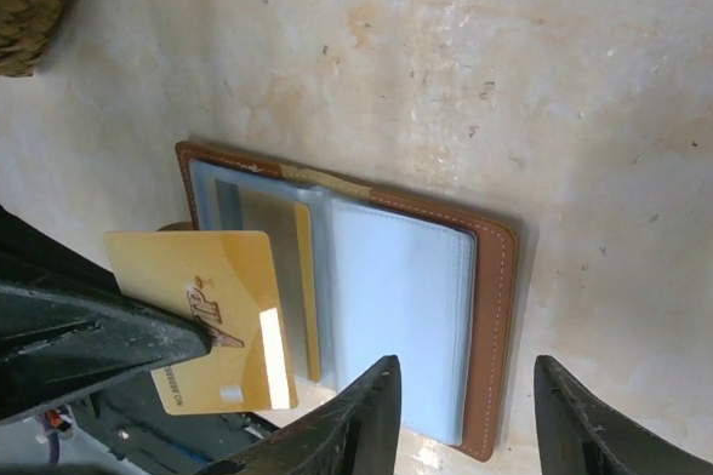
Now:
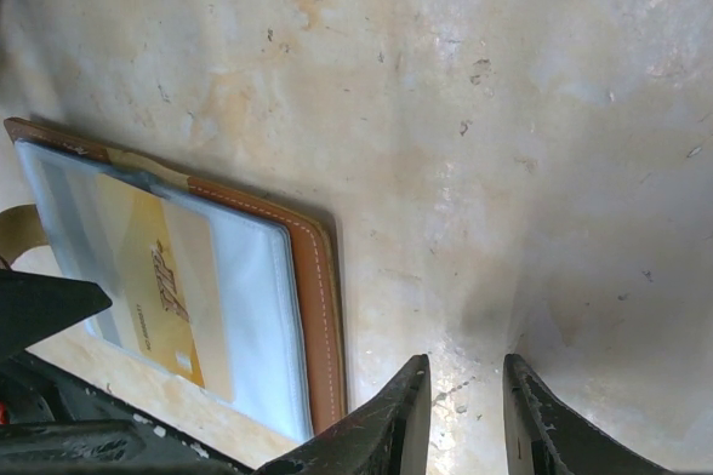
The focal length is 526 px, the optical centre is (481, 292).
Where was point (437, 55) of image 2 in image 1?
[455, 75]
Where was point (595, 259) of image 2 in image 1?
[565, 237]
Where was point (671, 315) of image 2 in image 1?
[619, 282]
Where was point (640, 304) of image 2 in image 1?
[597, 273]
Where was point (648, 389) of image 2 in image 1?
[601, 342]
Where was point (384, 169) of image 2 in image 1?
[407, 159]
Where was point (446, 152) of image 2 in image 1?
[457, 149]
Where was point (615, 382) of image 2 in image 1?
[577, 336]
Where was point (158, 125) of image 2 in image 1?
[219, 113]
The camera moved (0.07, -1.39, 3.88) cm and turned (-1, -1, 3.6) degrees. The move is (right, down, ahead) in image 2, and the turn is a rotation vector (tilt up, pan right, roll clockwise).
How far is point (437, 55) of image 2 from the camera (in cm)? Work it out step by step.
In image 1: (455, 75)
Lens distortion: small
Without the rotation = (455, 75) rotated by (1, 1, -3.6) degrees = (450, 66)
Parallax in x = 450 − 437 = 13 px
Pixels from centre = 450 − 481 = -31 px
Depth = (focal length × move right − pixels from centre × move ahead) ÷ parallax = (526 × 0.07 − (-31) × 3.88) ÷ 13 = (36.82 − (-120.28)) ÷ 13 = 157.1 ÷ 13 = 12.1 cm
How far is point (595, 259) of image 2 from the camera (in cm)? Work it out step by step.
In image 1: (565, 237)
Lens distortion: small
Without the rotation = (565, 237) rotated by (1, 1, -3.6) degrees = (571, 222)
Parallax in y = 222 − 259 = -37 px
Pixels from centre = 222 − 292 = -70 px
Depth = (focal length × move down − pixels from centre × move ahead) ÷ parallax = (526 × (-1.39) − (-70) × 3.88) ÷ (-37) = (-731.14 − (-271.6)) ÷ (-37) = -459.54 ÷ (-37) = 12.4 cm
